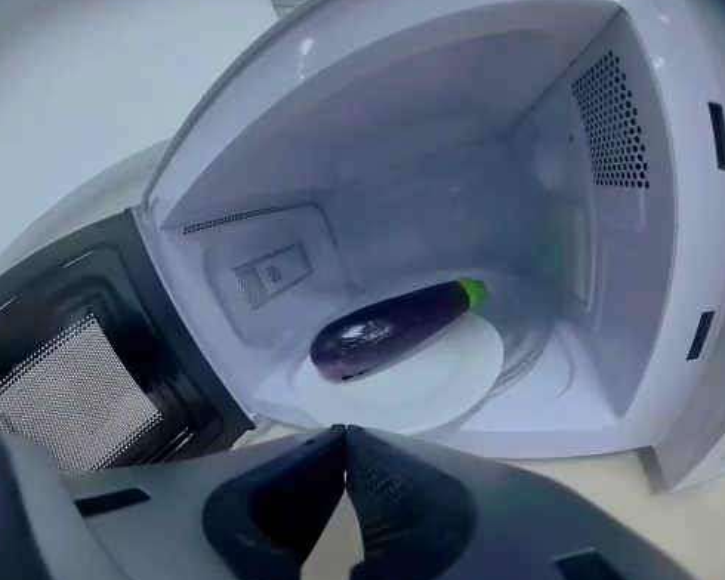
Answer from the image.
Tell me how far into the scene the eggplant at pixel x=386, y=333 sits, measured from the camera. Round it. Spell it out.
seventeen centimetres
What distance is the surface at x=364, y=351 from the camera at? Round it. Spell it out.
sixteen centimetres
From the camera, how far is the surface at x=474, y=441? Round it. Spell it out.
eleven centimetres
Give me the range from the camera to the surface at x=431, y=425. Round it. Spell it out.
twelve centimetres
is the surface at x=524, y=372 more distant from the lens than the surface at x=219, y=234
no
